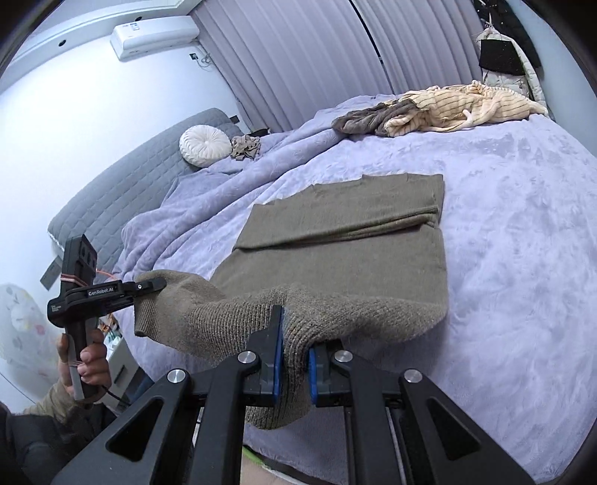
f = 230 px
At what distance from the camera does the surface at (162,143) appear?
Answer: Roughly 122 cm
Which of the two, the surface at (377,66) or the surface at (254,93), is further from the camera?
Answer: The surface at (254,93)
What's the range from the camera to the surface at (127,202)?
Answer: Roughly 101 cm
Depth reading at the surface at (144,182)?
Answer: Roughly 111 cm
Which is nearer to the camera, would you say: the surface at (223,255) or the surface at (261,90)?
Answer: The surface at (223,255)
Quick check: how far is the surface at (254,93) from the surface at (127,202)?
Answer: Roughly 167 cm
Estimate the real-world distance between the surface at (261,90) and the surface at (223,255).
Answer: Roughly 205 cm
